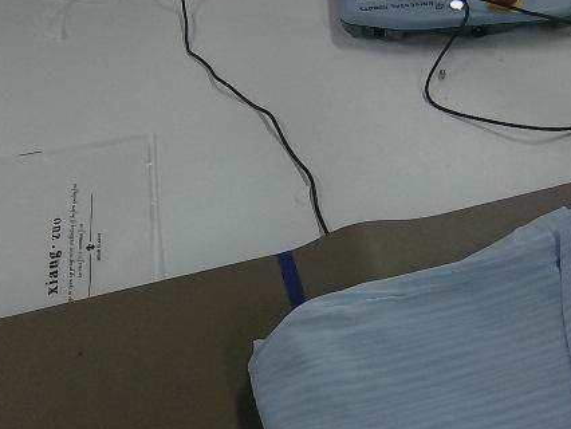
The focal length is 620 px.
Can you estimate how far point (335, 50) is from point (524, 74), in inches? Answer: It's about 7.9 in.
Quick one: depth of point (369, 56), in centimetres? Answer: 69.1 cm from the camera.
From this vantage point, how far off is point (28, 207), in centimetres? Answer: Depth: 58.3 cm.
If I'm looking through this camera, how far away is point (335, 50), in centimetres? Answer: That's 70.2 cm.
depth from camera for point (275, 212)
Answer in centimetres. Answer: Roughly 55.9 cm from the viewpoint.
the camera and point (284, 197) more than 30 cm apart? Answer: yes
